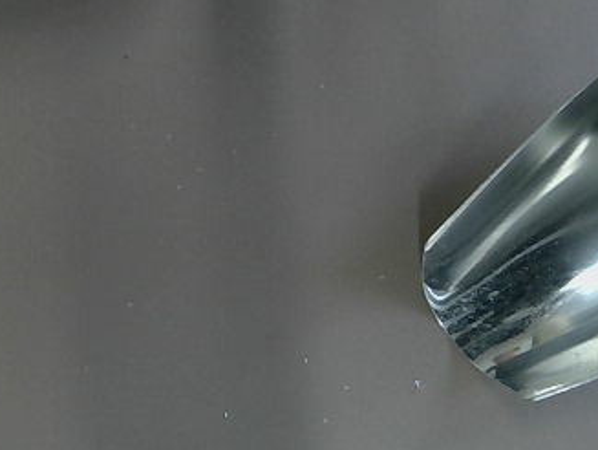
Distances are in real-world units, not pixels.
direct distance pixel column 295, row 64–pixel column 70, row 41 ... 0.088 metres.
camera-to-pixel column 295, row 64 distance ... 0.324 metres.
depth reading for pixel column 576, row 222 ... 0.294 metres.
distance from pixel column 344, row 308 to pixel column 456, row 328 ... 0.043 metres.
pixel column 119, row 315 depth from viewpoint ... 0.335 metres.
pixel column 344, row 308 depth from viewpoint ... 0.326 metres.
